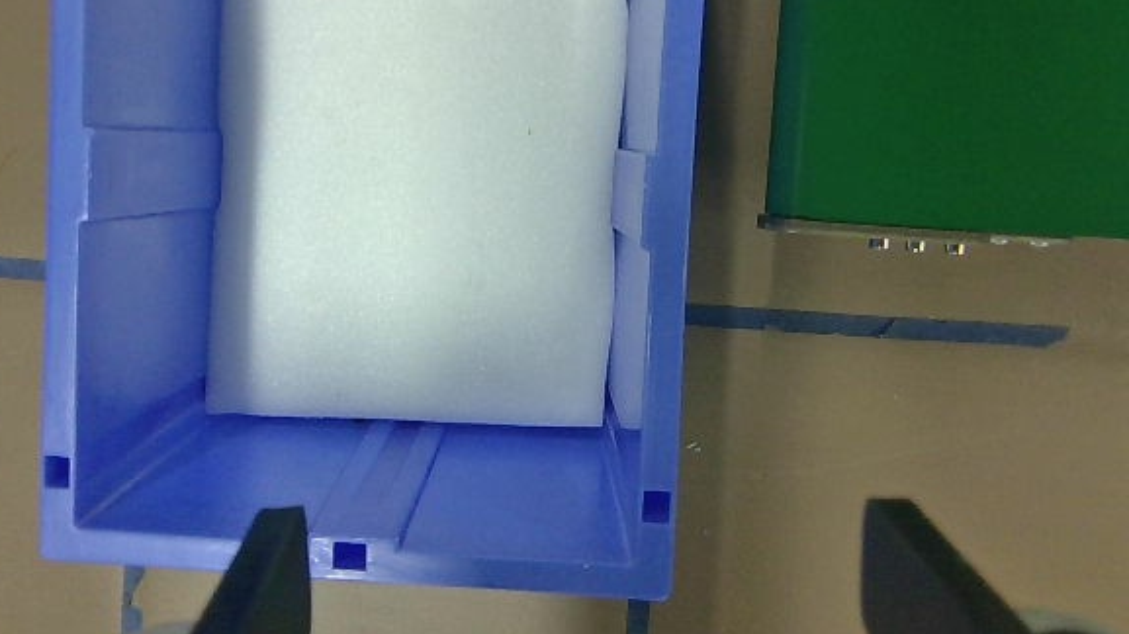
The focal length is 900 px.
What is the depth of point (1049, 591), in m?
0.403
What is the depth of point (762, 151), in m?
0.398
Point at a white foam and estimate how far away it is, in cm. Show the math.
Location: (421, 49)
Endpoints: (221, 110), (618, 126)
Size in pixels = √((618 - 221)² + (126 - 110)²) = 397 px
True size ≈ 16.4 cm
Depth = focal length · true size / size in pixels = 900 · 16.4 / 397 = 37.2 cm
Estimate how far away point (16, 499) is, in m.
0.426
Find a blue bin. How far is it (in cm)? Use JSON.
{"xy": [153, 482], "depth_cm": 32.0}
